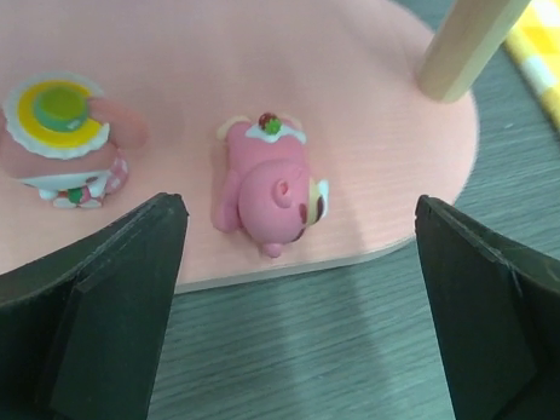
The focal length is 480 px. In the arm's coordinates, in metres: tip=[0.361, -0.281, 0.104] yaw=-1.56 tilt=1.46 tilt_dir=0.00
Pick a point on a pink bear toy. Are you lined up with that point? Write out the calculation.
Pink bear toy: at (273, 199)
Spot straight below the gripper: (299, 211)
Offset right in the picture ≈ -0.006 m
Offset up in the picture ≈ 0.016 m
Picture right, in the arm's axes = (cos(yaw), sin(yaw)) = (cos(-1.56), sin(-1.56)) = (0.011, -1.000)
Picture up, in the arm's axes = (-sin(yaw), cos(yaw)) = (1.000, 0.011)
Move = offset right × picture right + offset up × picture up = -0.006 × (0.011, -1.000) + 0.016 × (1.000, 0.011) = (0.016, 0.006) m
Goal = tip + move = (0.361, -0.281) + (0.016, 0.006) = (0.377, -0.275) m
Distance to move = √(0.016² + 0.006²) = 0.017 m
Lined up (within 0.02 m)? 0.017 < 0.02, so yes
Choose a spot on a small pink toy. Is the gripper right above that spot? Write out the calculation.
Small pink toy: at (58, 137)
Spot straight below the gripper: (299, 211)
Offset right in the picture ≈ -0.080 m
Offset up in the picture ≈ 0.023 m
Picture right, in the arm's axes = (cos(yaw), sin(yaw)) = (cos(-1.56), sin(-1.56)) = (0.011, -1.000)
Picture up, in the arm's axes = (-sin(yaw), cos(yaw)) = (1.000, 0.011)
Move = offset right × picture right + offset up × picture up = -0.080 × (0.011, -1.000) + 0.023 × (1.000, 0.011) = (0.022, 0.080) m
Goal = tip + move = (0.361, -0.281) + (0.022, 0.080) = (0.383, -0.201) m
Distance to move = √(0.022² + 0.080²) = 0.083 m
Lined up (within 0.02 m)? 0.083 ≥ 0.02, so no
